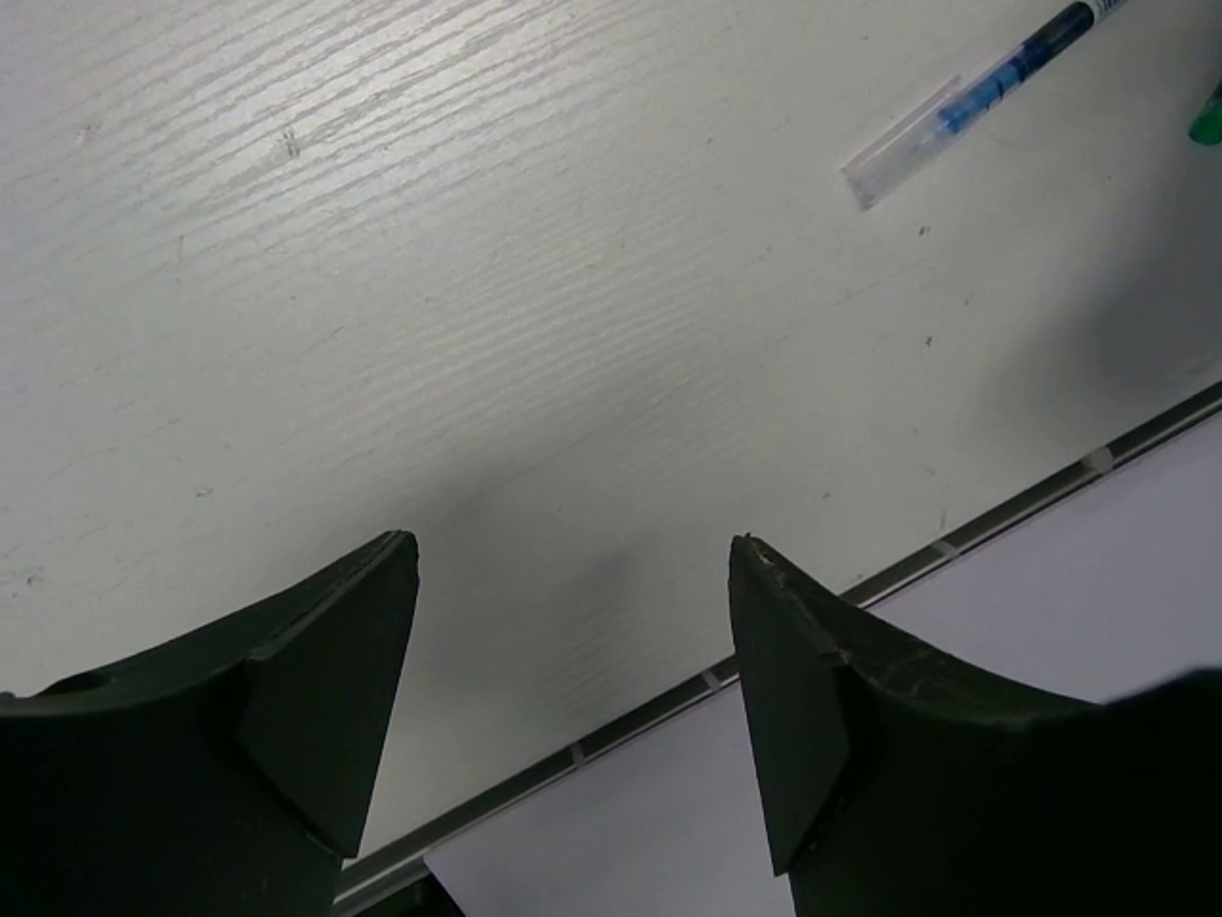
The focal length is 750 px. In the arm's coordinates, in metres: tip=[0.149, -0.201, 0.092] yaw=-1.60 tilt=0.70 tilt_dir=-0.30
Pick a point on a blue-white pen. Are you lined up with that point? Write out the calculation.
Blue-white pen: at (944, 119)
Where the gripper would land if lowered straight down: (522, 464)
Error right in the image ≈ 0.126 m
Error up in the image ≈ 0.101 m
Image right, in the arm's axes = (cos(yaw), sin(yaw)) = (cos(-1.60), sin(-1.60)) = (-0.029, -1.000)
Image up, in the arm's axes = (-sin(yaw), cos(yaw)) = (1.000, -0.029)
Move = error right · image right + error up · image up = 0.126 · (-0.029, -1.000) + 0.101 · (1.000, -0.029) = (0.097, -0.129) m
Target = tip + move = (0.149, -0.201) + (0.097, -0.129) = (0.246, -0.330) m
Distance to move = √(0.097² + (-0.129)²) = 0.161 m
Lined up (within 0.02 m)? 0.161 ≥ 0.02, so no
